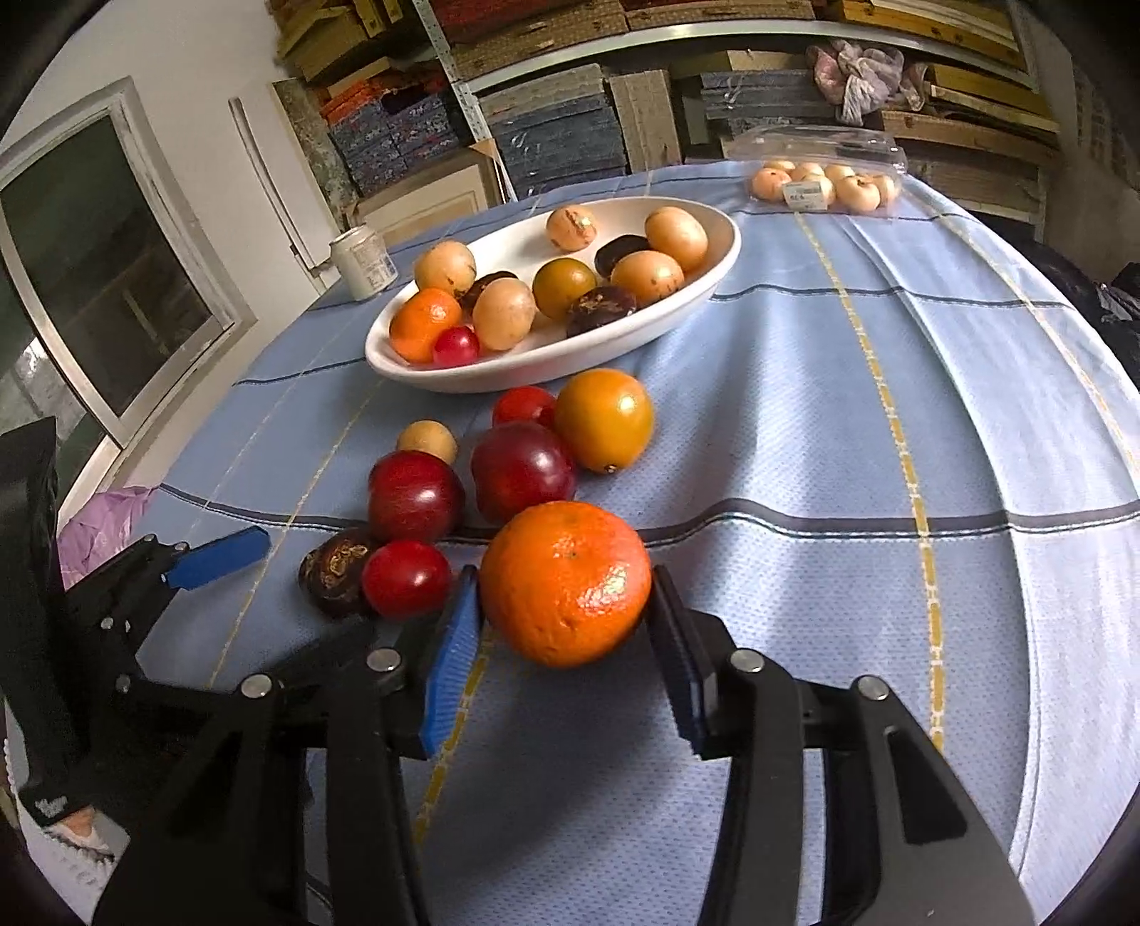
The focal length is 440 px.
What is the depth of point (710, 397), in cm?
18.4
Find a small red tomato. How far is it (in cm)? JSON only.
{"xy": [405, 580], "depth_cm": 13.9}
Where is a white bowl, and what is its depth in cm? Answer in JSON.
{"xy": [520, 248], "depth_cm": 35.0}
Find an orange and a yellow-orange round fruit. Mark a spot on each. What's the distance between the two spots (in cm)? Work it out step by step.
Orange: at (563, 577), depth ≈ 10.2 cm
Yellow-orange round fruit: at (603, 413), depth ≈ 15.4 cm
Difference in the image plane ≈ 4.7 cm
Depth difference = 15.4 − 10.2 = 5.2 cm
Total distance = √(difference in the image plane² + depth difference²) = √(4.7² + 5.2²) = 7.0 cm
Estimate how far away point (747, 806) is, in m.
0.042
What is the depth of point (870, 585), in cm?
10.9
